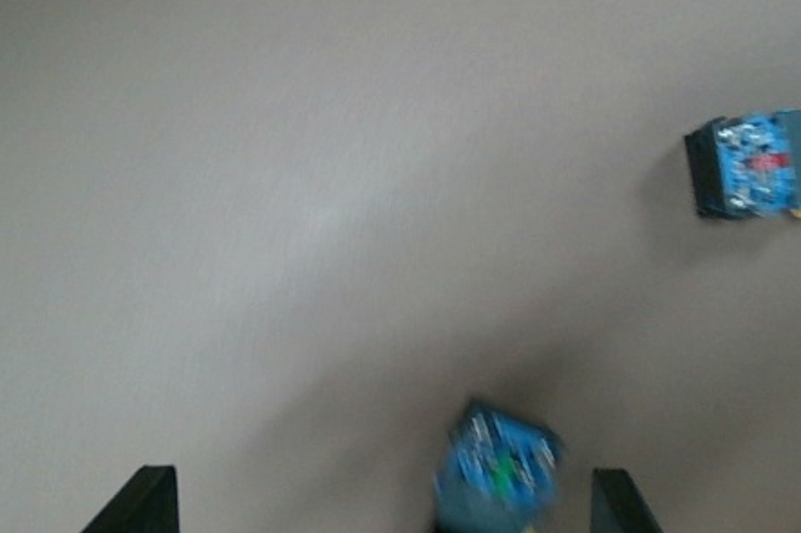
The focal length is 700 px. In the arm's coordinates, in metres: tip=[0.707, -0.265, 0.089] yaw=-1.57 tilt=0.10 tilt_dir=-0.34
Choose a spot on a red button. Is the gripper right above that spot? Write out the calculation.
Red button: pixel (476, 526)
Going straight down, the gripper lands at: (395, 385)
Gap right in the picture: about 0.027 m
Gap up in the picture: about -0.042 m
Picture right, in the arm's axes = (cos(yaw), sin(yaw)) = (cos(-1.57), sin(-1.57)) = (0.001, -1.000)
Picture up, in the arm's axes = (-sin(yaw), cos(yaw)) = (1.000, 0.001)
Move = gap right * picture right + gap up * picture up = 0.027 * (0.001, -1.000) + (-0.042) * (1.000, 0.001) = (-0.042, -0.027) m
Goal = tip + move = (0.707, -0.265) + (-0.042, -0.027) = (0.665, -0.292) m
Distance to move = sqrt((-0.042)^2 + (-0.027)^2) = 0.050 m
Lined up (within 0.02 m)? 0.050 >= 0.02, so no
